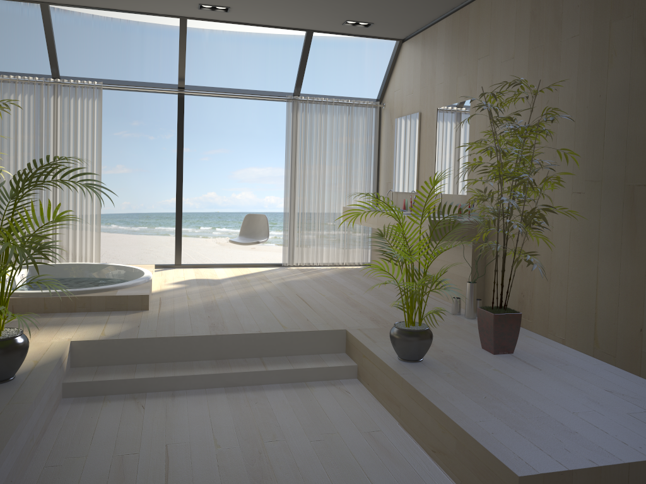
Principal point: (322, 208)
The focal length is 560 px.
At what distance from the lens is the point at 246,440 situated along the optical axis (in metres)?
2.82

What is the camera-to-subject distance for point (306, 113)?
268 inches

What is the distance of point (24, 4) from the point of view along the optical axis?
14.4 m

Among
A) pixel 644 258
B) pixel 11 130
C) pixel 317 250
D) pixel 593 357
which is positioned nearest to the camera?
pixel 644 258

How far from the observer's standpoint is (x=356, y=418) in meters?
3.13

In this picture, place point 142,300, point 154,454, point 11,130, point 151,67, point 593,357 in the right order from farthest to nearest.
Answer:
point 151,67 > point 11,130 > point 142,300 > point 593,357 > point 154,454

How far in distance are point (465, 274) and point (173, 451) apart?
115 inches

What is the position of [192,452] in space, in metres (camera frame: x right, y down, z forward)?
(-0.63, 1.17, 2.68)

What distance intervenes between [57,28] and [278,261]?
29.2 ft

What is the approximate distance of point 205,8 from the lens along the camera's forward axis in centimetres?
557

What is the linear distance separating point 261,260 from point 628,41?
14.5m

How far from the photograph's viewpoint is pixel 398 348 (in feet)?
10.8

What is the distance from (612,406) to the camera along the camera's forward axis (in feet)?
8.91

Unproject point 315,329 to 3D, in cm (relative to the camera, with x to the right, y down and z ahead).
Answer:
(-6, 87, 400)

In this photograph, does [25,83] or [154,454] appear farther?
[25,83]

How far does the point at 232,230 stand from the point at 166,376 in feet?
44.7

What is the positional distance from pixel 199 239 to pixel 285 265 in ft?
34.3

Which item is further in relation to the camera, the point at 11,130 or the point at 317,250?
the point at 317,250

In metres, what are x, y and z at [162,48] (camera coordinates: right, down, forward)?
(-4.65, -4.65, 16.18)

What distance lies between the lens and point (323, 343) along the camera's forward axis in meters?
3.98

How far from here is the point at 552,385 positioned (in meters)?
2.99

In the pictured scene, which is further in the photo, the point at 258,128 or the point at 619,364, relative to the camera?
the point at 258,128

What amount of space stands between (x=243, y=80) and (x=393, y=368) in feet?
48.1
